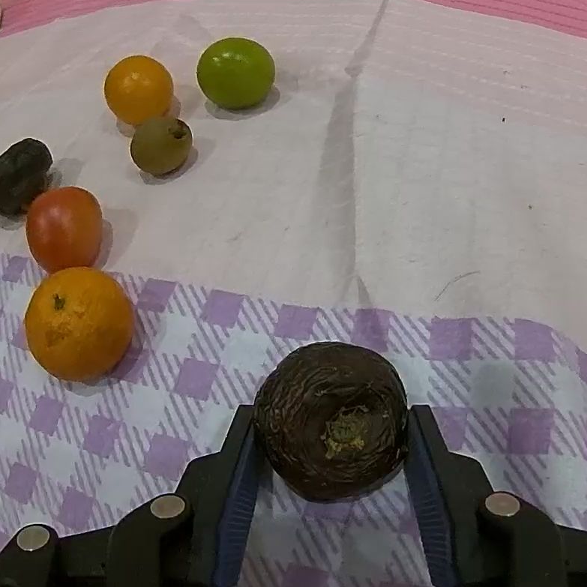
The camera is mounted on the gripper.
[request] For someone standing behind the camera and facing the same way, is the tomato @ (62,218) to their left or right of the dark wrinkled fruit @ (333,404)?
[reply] Left
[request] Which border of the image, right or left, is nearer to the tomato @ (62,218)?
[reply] Left
